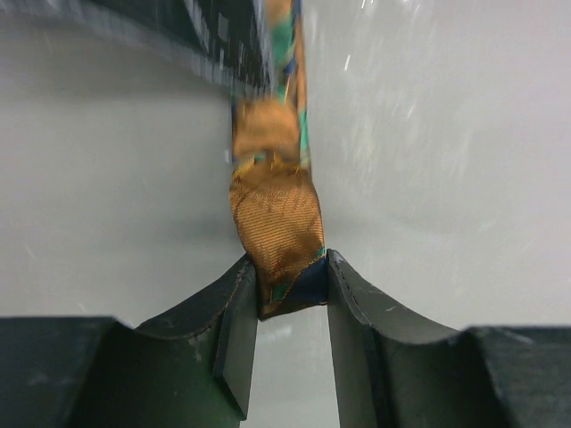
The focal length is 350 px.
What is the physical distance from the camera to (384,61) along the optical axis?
0.541ft

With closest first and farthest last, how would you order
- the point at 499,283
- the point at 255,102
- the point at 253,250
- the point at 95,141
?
the point at 253,250, the point at 255,102, the point at 95,141, the point at 499,283

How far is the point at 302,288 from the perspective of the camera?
13.3 cm

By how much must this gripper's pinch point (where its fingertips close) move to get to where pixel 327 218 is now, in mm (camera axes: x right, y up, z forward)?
(19, 17, 34)

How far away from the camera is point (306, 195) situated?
13.2 centimetres

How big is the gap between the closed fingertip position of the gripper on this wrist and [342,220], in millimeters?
47

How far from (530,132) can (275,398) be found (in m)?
0.205

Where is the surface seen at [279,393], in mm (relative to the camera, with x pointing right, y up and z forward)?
(-6, -109, 210)

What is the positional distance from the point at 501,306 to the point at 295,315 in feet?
0.389

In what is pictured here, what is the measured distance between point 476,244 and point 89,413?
19.8 cm

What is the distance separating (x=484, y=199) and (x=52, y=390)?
19.8 centimetres

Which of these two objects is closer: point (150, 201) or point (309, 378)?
point (150, 201)

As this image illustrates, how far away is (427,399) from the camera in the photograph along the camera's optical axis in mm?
41

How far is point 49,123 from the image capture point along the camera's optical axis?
6.69 inches

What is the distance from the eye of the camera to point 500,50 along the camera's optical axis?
16.4 cm

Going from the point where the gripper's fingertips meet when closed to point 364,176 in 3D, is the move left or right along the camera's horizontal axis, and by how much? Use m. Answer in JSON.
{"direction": "right", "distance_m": 0.037}

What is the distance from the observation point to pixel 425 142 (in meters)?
0.175

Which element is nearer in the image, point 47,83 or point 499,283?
point 47,83

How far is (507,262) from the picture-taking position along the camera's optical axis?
19.2cm

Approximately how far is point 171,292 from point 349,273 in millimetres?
119

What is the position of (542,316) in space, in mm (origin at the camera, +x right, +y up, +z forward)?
(147, -59, 200)

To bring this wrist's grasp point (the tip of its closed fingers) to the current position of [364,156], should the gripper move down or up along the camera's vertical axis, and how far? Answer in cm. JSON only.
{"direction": "up", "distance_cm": 4.9}

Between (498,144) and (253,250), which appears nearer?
(253,250)

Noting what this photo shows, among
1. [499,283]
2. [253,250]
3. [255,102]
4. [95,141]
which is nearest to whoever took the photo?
[253,250]

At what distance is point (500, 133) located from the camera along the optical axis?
174 millimetres

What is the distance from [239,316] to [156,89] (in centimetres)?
12.7

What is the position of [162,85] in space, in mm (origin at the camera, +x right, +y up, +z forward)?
(-61, 62, 166)
